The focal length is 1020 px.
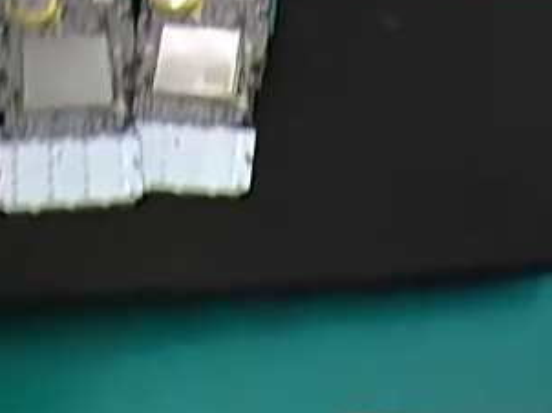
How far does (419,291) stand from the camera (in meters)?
0.46

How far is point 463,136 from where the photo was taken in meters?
0.67

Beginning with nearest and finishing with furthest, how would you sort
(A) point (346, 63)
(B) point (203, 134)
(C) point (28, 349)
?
(C) point (28, 349), (B) point (203, 134), (A) point (346, 63)

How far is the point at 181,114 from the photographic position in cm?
50.1

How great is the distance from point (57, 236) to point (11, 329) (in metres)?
0.04

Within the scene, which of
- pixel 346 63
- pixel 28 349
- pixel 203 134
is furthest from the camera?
pixel 346 63

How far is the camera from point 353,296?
45.7cm

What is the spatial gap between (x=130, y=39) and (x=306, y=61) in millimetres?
149

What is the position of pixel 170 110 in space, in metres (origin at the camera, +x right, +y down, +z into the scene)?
(-0.051, -0.047, 0.504)

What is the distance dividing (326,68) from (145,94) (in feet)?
0.55

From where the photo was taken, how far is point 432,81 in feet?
2.12

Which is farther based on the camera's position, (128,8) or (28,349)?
(128,8)

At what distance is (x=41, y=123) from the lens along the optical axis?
0.49 metres

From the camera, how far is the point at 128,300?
1.479 ft

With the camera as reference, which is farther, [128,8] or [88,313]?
[128,8]

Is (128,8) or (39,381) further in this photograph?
(128,8)

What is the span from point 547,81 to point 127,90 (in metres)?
0.28

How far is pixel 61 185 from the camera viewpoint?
483 mm

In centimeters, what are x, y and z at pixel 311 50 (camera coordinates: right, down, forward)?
(2.2, -9.8, 63.2)

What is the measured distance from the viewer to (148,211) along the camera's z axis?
48.2 centimetres

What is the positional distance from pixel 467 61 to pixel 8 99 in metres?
0.29

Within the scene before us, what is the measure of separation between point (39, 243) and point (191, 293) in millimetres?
71

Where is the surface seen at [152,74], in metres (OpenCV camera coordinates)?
(-0.061, -0.066, 0.510)
